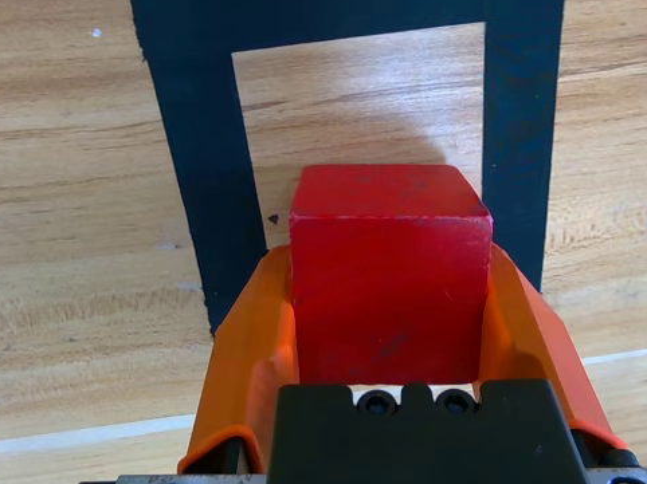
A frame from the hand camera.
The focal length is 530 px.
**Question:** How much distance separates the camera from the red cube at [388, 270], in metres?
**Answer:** 0.111

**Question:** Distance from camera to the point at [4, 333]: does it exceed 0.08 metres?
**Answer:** Yes

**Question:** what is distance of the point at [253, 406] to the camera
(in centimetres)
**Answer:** 9.2

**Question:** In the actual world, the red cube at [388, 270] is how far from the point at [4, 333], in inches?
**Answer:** 4.6

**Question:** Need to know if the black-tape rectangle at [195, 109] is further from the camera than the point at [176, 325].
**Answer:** No

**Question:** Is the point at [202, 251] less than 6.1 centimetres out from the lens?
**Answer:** No

